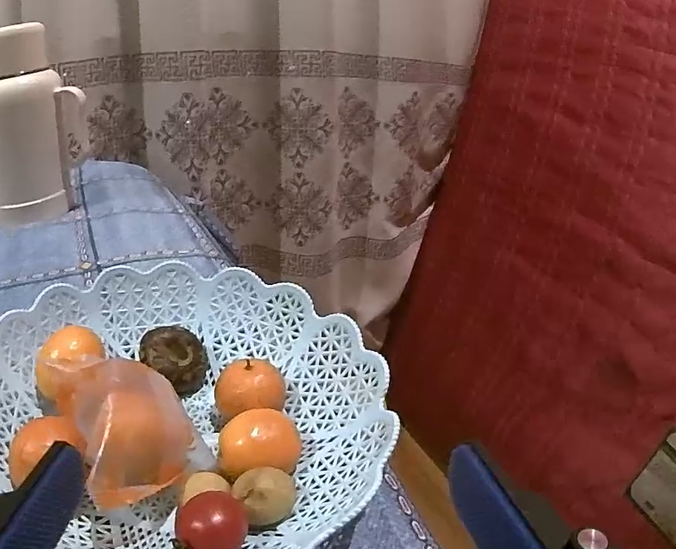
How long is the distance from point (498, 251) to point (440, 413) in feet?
1.362

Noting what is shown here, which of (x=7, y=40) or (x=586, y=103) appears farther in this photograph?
(x=586, y=103)

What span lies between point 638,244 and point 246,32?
77.7cm

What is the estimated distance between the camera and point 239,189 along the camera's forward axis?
868mm

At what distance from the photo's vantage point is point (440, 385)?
1.079 m

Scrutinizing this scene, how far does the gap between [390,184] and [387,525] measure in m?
0.863

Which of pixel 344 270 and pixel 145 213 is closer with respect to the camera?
pixel 145 213

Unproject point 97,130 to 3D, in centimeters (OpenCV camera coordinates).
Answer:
(-39.6, -25.5, 67.3)

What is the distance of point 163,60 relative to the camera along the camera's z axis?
2.114 ft

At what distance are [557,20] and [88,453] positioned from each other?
107.0 centimetres

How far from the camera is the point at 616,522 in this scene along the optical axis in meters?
0.649

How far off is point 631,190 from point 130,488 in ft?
2.815

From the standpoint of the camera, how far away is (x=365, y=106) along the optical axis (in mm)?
885

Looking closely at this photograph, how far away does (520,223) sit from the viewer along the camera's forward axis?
35.77 inches

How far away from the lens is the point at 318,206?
0.894 meters

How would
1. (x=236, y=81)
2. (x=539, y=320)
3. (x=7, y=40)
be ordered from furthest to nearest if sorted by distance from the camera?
(x=539, y=320), (x=236, y=81), (x=7, y=40)

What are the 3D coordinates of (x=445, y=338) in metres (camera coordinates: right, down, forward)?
(0.260, 0.147, 1.069)

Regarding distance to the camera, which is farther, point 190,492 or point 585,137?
point 585,137

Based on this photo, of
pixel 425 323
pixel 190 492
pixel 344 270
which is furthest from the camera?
pixel 425 323

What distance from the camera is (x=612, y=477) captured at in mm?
678

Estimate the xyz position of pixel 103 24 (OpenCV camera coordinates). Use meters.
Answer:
(-0.361, -0.427, 0.601)

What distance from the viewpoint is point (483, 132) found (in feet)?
3.250

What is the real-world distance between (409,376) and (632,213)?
0.693m
